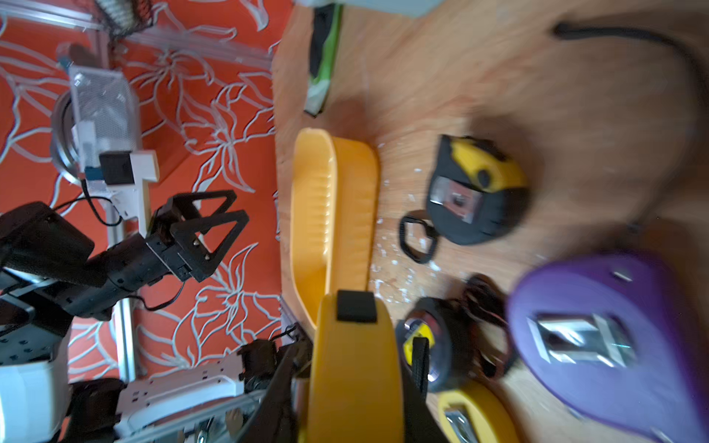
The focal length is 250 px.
Prompt: Judge whether pixel <212, 130> lies more than 1500 millimeters away from the camera.
[1] Yes [2] No
Response: 2

Prompt: Check if pixel <485, 279> is closer to camera than pixel <408, 392>.
[1] No [2] Yes
Response: 1

Prompt: Distance of pixel <535, 371> from the lens?
[1] 131 millimeters [2] 272 millimeters
Response: 1

Prompt: Are the camera and pixel <57, 126> separated by more than 380 millimeters?
[1] Yes [2] No
Response: 1

Prompt: Depth reading at pixel <624, 414>?
[1] 51 millimeters [2] 104 millimeters
Response: 2

Prompt: How far off is pixel <111, 37> from whoever took this picture?
[1] 635 millimeters [2] 929 millimeters [3] 1359 millimeters
Response: 1

